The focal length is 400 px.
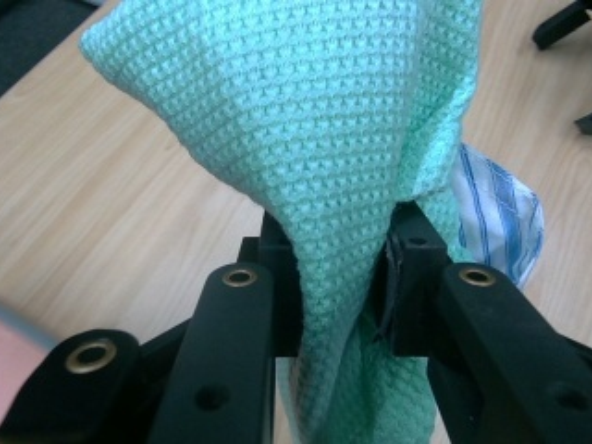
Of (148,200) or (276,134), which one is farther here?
(148,200)

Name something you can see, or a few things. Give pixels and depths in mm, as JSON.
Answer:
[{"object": "green cloth", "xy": [322, 139], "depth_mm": 75}]

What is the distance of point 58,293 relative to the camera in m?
0.290

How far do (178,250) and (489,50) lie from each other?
315mm

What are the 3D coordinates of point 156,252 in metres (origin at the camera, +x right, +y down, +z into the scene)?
(-0.102, 0.022, 0.295)

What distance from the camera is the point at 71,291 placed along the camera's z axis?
0.949 feet

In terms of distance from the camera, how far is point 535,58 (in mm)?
343

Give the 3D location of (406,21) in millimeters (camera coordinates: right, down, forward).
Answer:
(20, -36, 71)

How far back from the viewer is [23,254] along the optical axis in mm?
306

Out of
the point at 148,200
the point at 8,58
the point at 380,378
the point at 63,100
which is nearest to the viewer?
the point at 380,378

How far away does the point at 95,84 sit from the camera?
1.226 feet

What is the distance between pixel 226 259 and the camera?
288 mm

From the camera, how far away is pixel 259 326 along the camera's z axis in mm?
65

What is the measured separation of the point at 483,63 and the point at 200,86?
0.346m

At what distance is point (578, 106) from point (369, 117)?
1.096ft

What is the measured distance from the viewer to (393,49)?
0.235 ft

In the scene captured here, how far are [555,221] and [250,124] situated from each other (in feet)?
0.921

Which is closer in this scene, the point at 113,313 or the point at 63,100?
the point at 113,313
